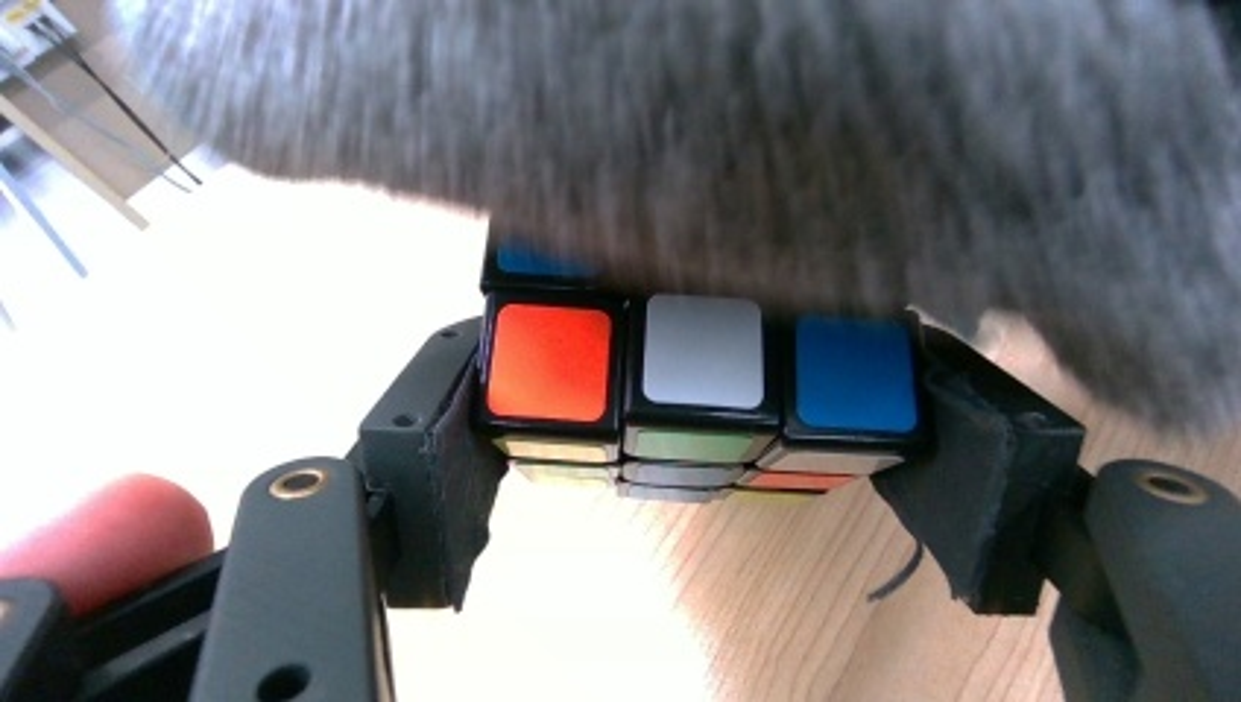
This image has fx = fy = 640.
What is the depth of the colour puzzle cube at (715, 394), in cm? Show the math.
Real span ≈ 6.0 cm
Edges: (479, 348), (927, 436)
Apparent span = √((927 − 479)² + (436 − 348)²) = 457 px
Depth = focal length × real span ÷ apparent span = 640 × 6.0 ÷ 457 = 8.4 cm
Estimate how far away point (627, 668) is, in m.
0.157
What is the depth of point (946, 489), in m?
0.082
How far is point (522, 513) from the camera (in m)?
0.192
